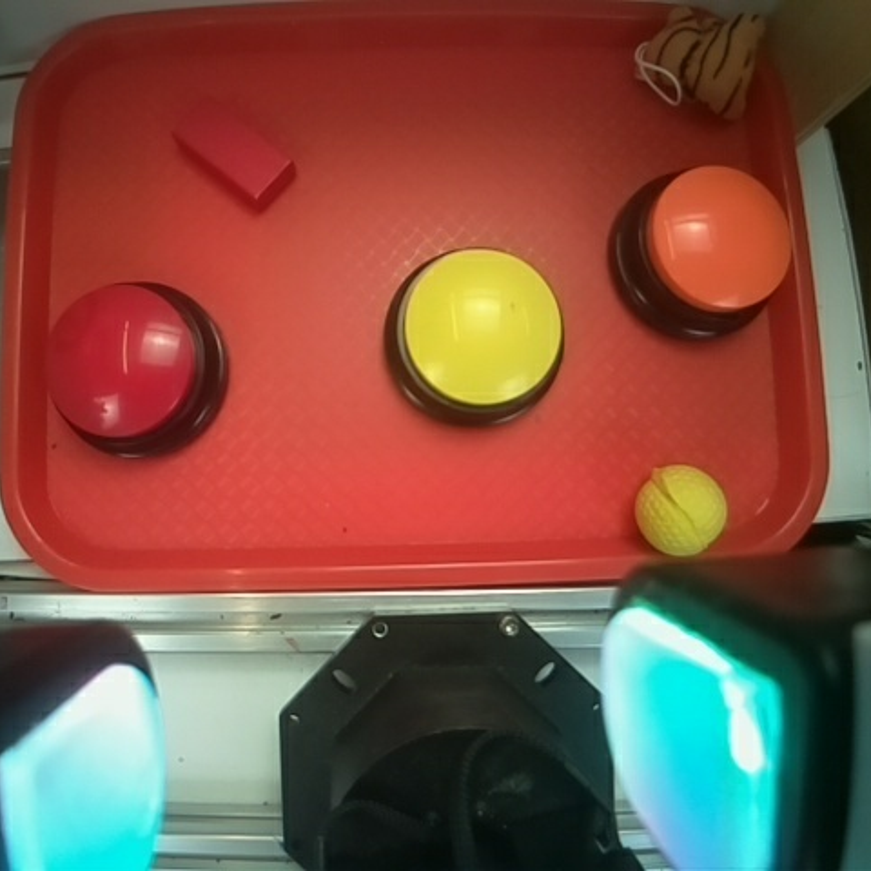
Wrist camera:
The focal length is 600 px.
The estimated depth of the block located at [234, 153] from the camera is 29.4 cm.
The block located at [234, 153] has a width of 3.2 cm.
